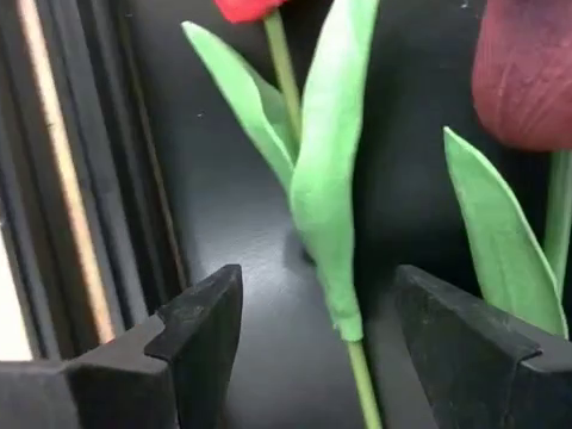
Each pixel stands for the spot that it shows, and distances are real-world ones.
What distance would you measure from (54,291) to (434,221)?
0.150 m

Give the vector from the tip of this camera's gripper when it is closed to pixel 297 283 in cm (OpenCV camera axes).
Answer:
(-0.8, 0.2, 1.6)

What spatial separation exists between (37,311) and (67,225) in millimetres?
39

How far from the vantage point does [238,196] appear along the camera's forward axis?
0.432ft

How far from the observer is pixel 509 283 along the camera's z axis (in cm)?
8.9

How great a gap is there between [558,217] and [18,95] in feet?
0.642

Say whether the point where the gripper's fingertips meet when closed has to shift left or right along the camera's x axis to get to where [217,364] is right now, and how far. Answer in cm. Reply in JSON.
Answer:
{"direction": "left", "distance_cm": 2.5}

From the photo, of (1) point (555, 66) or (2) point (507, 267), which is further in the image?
(2) point (507, 267)

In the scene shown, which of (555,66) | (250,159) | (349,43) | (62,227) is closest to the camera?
(555,66)

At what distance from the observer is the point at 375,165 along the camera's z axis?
0.362ft

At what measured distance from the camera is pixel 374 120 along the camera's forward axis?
0.357ft

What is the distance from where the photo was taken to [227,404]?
0.471 feet

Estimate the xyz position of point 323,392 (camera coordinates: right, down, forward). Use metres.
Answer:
(0.012, 0.059, 0.126)

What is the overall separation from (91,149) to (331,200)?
0.312 feet

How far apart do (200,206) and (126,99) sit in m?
0.049

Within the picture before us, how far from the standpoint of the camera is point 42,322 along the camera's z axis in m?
0.160

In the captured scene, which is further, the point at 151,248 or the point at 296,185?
the point at 151,248

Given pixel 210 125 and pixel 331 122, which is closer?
pixel 331 122

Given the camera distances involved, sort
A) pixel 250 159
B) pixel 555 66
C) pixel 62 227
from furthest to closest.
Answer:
pixel 62 227 → pixel 250 159 → pixel 555 66

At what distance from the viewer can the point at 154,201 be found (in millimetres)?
144

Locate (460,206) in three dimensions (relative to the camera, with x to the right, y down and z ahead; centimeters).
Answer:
(4.3, -0.2, 9.5)

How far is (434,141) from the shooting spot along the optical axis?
0.103 m

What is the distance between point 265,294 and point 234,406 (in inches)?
1.86

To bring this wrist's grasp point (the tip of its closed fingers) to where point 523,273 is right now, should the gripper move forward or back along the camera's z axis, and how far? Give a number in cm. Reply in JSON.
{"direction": "back", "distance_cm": 2.2}

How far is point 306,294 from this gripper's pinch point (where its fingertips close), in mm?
17

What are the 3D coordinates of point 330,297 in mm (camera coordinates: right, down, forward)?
(13, 24, 110)

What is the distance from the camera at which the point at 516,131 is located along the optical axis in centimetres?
7.8
